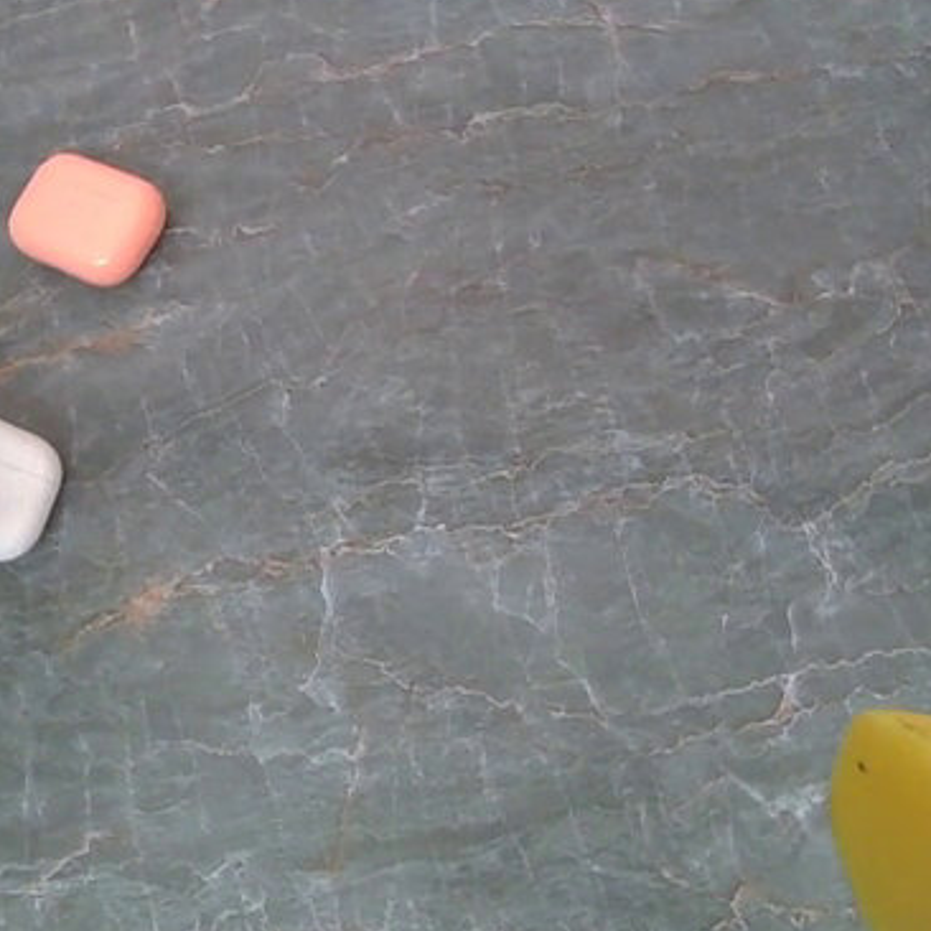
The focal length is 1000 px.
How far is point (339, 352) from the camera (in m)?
0.347
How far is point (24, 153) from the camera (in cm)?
41.9
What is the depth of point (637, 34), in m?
0.366
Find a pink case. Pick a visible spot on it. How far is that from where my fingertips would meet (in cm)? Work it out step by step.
Where the fingertips would meet: pixel (337, 754), depth ≈ 9.3 cm
Pink case: pixel (87, 217), depth ≈ 37.1 cm
Forward = object depth - fingertip depth = 37.1 - 9.3 = 27.8 cm
Right of the fingertips ≈ -9.2 cm
Down from the fingertips ≈ -9.6 cm
Total distance = √(forward² + right² + down²) = √(27.8² + (-9.2)² + (-9.6)²) = 30.8 cm
